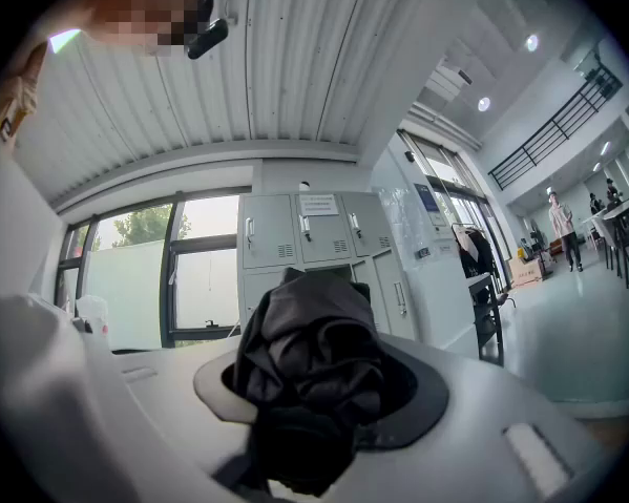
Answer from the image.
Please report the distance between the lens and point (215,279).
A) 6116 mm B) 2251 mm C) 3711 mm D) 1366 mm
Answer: D
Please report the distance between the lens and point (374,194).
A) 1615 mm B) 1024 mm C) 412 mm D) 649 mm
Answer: B
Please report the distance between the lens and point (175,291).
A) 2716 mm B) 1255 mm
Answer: B
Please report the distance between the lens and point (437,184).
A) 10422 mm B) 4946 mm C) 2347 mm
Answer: C
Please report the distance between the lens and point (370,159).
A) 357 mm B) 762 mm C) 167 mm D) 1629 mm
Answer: D
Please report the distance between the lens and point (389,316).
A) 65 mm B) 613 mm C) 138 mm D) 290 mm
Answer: B
